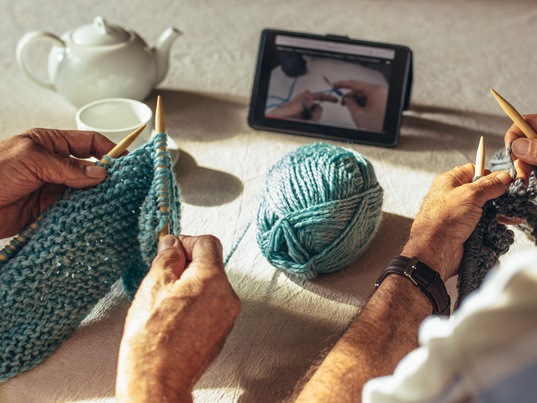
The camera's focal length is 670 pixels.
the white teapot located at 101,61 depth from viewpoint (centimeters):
85.0
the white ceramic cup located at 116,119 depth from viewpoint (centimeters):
79.9
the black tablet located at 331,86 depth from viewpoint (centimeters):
87.3
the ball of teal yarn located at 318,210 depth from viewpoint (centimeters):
65.0
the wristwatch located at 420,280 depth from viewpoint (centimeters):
60.3
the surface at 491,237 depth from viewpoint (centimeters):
66.3
